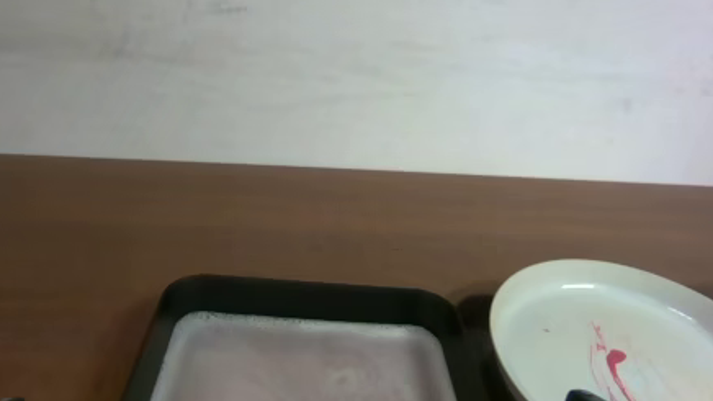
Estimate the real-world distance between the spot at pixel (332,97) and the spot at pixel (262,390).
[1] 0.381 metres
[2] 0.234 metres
1
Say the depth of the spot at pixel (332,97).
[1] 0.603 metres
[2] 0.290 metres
1
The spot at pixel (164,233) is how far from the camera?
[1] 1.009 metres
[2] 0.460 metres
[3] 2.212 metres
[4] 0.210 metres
2
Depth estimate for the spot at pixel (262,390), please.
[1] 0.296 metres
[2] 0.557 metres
1
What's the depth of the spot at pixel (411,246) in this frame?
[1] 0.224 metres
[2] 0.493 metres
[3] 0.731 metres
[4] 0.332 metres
2
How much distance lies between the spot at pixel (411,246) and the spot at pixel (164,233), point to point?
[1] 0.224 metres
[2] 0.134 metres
1
